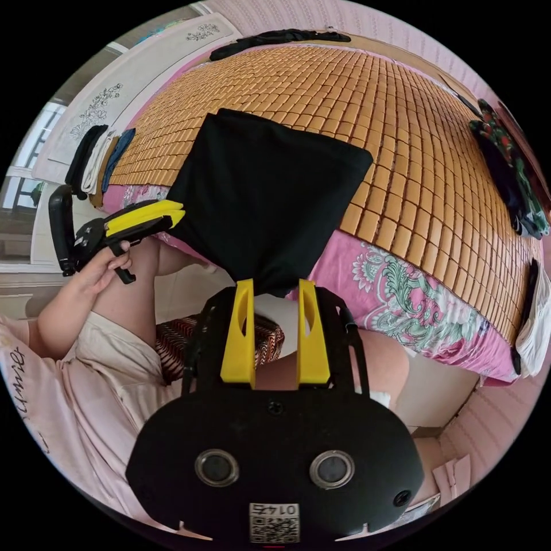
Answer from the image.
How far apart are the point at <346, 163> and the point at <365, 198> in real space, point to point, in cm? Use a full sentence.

distance from the point at <346, 163> to the point at <365, 198> is roughly 5.5cm

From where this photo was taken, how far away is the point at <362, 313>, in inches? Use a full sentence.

The depth of the point at <362, 313> is 7.9in.

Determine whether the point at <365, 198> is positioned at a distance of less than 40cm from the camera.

yes

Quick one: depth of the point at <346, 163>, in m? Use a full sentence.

The distance between the lens and the point at <346, 163> is 0.174m.

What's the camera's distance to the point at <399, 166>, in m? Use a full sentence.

From the lens, the point at <399, 166> is about 0.165m away.

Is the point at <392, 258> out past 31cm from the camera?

no

